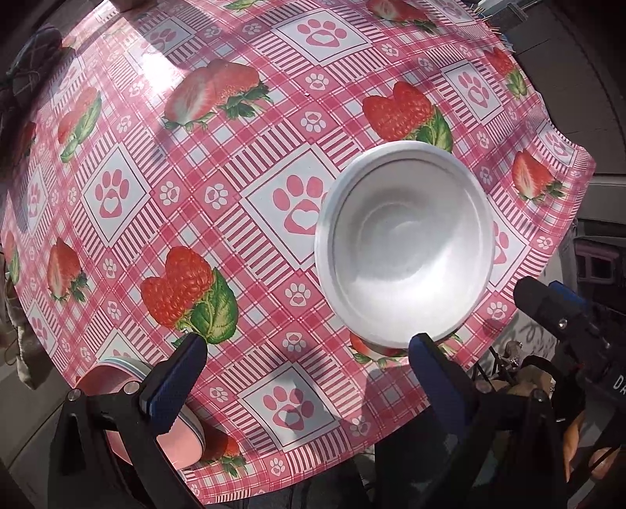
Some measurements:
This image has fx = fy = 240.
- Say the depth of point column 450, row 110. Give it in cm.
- 18.7 centimetres
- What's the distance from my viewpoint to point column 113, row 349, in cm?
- 19.7 centimetres
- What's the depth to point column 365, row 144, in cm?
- 18.7 centimetres
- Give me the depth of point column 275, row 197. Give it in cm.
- 19.0 centimetres
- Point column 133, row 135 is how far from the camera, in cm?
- 16.5 centimetres
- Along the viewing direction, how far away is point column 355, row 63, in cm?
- 17.2 centimetres
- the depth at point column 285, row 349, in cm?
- 21.2 centimetres
